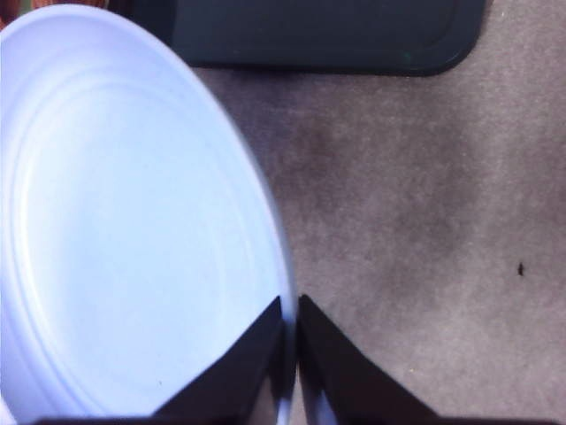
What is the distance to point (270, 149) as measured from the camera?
0.794 feet

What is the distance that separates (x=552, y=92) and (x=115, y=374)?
234mm

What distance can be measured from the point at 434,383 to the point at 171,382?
0.400ft

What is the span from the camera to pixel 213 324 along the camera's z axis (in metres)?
0.151

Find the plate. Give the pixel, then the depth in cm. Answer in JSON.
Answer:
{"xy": [133, 221], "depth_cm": 16.5}

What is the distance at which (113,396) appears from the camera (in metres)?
0.182

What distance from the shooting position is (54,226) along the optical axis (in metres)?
0.189

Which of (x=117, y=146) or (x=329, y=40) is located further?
(x=329, y=40)

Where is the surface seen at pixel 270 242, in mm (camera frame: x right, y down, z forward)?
(-5, 8, 102)

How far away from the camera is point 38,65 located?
0.156m

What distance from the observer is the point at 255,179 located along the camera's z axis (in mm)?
101

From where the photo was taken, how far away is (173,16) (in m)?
0.281

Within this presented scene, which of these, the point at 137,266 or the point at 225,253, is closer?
the point at 225,253

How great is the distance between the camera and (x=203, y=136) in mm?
135

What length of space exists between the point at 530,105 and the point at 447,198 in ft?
0.180

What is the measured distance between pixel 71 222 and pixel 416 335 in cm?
17.2

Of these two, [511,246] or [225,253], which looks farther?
[511,246]

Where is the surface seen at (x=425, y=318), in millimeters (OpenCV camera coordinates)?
(66, 52, 196)
